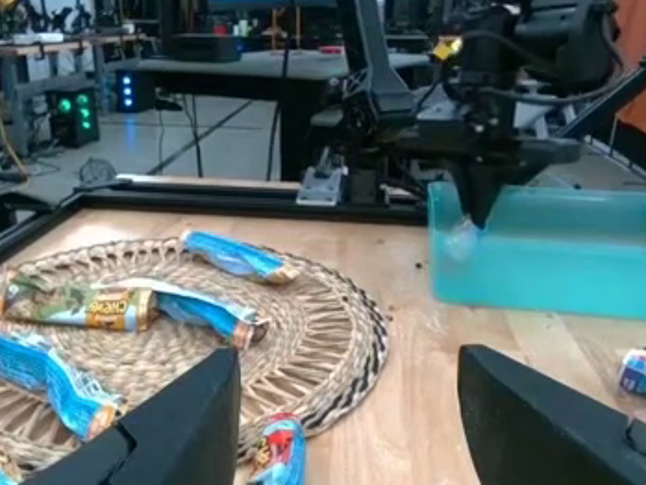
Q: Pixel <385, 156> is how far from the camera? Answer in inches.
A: 30 in
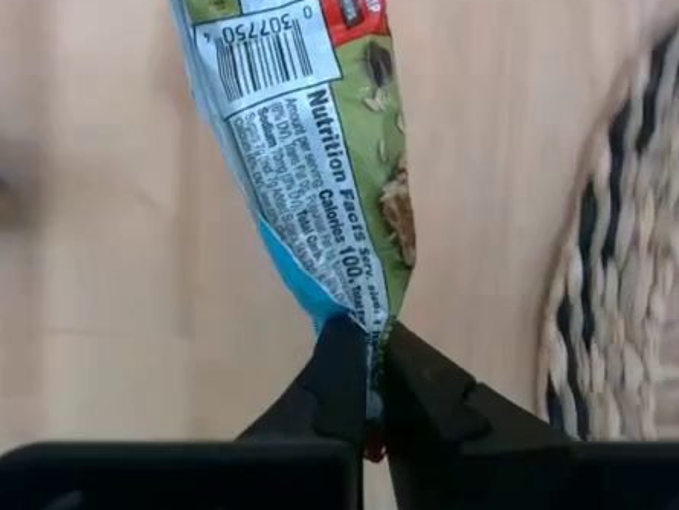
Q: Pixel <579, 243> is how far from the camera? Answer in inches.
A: 5 in
